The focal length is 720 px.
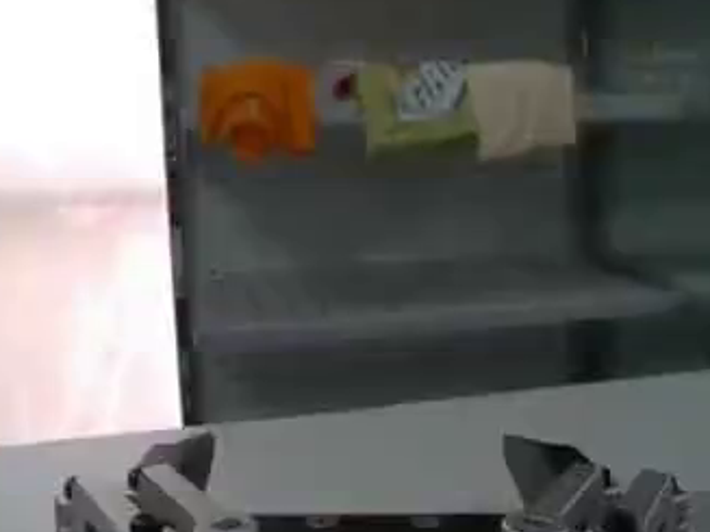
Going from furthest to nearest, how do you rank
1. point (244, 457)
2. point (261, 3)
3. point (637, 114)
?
point (261, 3) > point (637, 114) > point (244, 457)

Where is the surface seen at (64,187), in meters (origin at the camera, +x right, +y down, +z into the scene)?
(-0.664, -0.178, 1.597)

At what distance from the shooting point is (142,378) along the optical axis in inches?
66.92

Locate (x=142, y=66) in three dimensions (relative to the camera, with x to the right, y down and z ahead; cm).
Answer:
(-47.3, -44.2, 156.6)

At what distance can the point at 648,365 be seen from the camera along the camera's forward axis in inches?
58.51

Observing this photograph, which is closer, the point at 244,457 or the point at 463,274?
the point at 244,457

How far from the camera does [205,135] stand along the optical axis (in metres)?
1.109

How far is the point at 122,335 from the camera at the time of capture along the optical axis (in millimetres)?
1671

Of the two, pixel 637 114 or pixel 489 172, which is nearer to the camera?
pixel 637 114

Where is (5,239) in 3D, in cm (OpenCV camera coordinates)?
(-80.5, -6.0, 160.2)

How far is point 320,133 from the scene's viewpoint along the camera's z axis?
117.4 cm

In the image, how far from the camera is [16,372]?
5.430 ft

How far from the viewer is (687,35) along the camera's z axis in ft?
4.315

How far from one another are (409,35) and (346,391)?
789mm

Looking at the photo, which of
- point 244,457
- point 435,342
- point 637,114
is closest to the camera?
point 244,457

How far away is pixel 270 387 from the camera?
61.20 inches

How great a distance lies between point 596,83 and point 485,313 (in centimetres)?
65.0

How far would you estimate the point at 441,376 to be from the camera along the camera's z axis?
164.2 centimetres

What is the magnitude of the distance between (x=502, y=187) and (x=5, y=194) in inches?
44.36

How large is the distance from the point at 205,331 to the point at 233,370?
37.8 centimetres

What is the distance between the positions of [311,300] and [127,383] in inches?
25.06

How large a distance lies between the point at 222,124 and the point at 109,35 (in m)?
0.630

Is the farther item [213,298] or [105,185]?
[105,185]
